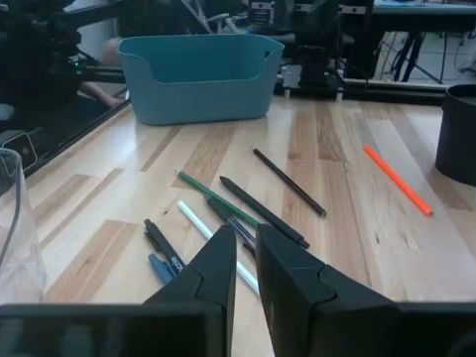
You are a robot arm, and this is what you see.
(1) If the gripper always grabs whichever remaining object is closest to the camera, would it grab the blue pen at column 161, row 268 later than the green pencil at column 185, row 178?
[A] no
[B] yes
Solution: [A]
(2) Cropping slivers off the image's lower edge, which object is lost sooner, the black pen at column 161, row 244 or the green pencil at column 185, row 178?
[A] the green pencil
[B] the black pen
Solution: [B]
(3) From the camera's view, does putting your hand on the right side of the orange shaft and pushing move the orange shaft toward the green pencil at column 185, row 178?
[A] no
[B] yes
Solution: [B]
(4) For someone standing behind the camera and looking the same way, is the orange shaft to their right or left?
[A] left
[B] right
Solution: [B]
(5) In which direction, leftward or rightward from the camera, would a sideways sweep of the black pencil at column 263, row 212 bring it into contact with the blue pen at column 161, row 268?
[A] leftward
[B] rightward
Solution: [A]
(6) Which word wrongly describes where the black pencil at column 263, row 212 is relative to the green pencil at column 185, row 178, right or left?
[A] right
[B] left
Solution: [B]
